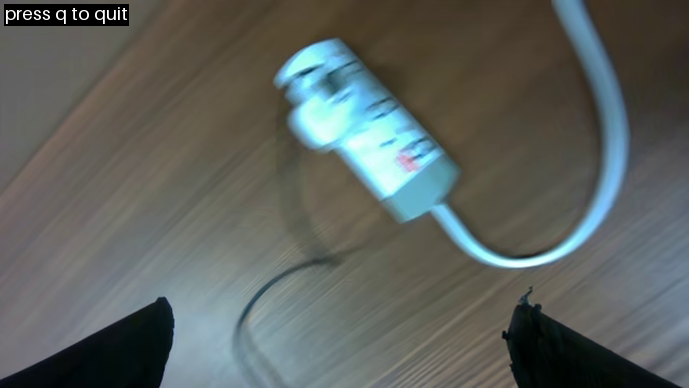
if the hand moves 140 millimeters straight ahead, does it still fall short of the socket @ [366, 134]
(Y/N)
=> Y.
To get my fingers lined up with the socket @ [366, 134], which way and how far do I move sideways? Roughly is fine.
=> Right: 23 millimeters.
